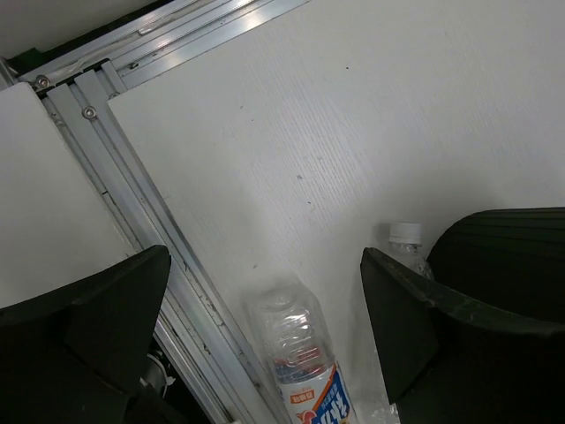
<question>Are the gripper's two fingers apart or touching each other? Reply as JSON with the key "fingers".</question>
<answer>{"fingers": "apart"}</answer>
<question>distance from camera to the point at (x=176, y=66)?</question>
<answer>33.9 centimeters</answer>
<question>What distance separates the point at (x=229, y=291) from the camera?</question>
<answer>36.0 centimeters</answer>
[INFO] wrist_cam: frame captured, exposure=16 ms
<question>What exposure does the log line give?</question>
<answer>16 ms</answer>
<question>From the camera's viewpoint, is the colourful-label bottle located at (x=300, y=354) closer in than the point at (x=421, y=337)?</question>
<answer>No</answer>
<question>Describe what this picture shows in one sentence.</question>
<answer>A view from a gripper with two dark fingers, looking down at a white surface with metal rails, clear plastic bottles and a large dark ribbed object at the right.</answer>
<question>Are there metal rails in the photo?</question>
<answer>Yes, there are.</answer>
